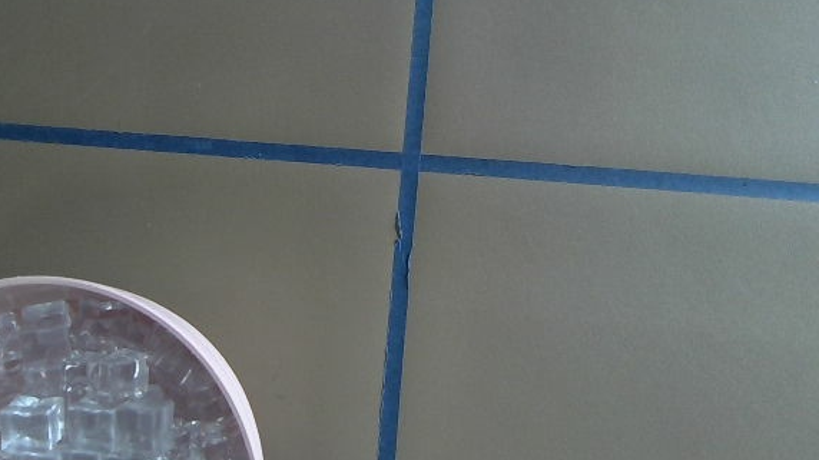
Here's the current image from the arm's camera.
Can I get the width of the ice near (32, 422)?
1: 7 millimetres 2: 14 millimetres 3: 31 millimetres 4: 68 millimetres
3: 31 millimetres
